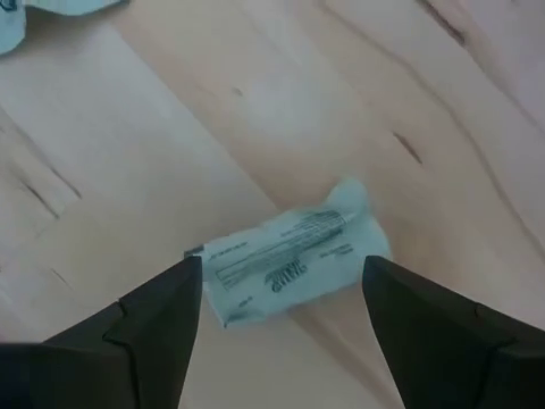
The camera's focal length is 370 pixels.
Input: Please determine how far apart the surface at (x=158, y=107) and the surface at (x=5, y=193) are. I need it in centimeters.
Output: The distance is about 6.0 cm.
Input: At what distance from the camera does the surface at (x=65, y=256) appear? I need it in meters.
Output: Its depth is about 0.122 m.
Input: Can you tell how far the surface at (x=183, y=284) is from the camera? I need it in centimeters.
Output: About 8.3 cm.
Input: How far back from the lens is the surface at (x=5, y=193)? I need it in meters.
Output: Roughly 0.119 m from the viewpoint.
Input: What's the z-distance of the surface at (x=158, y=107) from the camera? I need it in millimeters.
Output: Somewhere near 122 mm.
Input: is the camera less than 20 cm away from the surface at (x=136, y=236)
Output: yes
